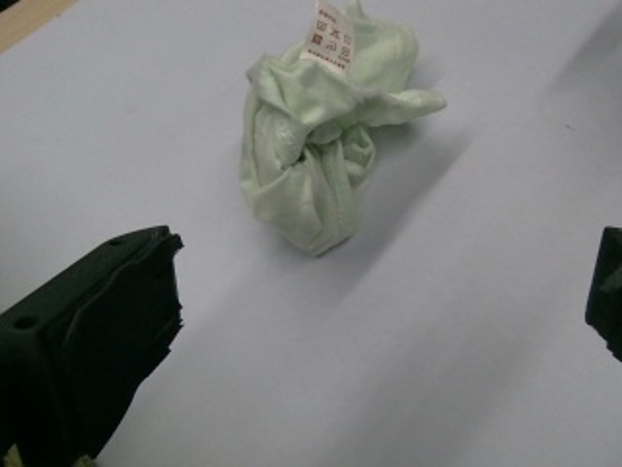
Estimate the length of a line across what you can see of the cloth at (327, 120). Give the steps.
True size ≈ 7.1 cm
Opposite edges: (251, 66), (375, 154)
Size in pixels = √((375 - 251)² + (154 - 66)²) = 152 px
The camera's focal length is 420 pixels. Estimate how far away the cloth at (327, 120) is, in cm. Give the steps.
Depth = focal length · true size / size in pixels = 420 · 7.1 / 152 = 19.6 cm
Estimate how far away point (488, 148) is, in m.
0.232
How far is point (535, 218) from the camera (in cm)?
21.0
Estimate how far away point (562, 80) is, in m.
0.248
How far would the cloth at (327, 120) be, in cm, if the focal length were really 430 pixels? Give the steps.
Depth = focal length · true size / size in pixels = 430 · 7.1 / 152 = 20.1 cm
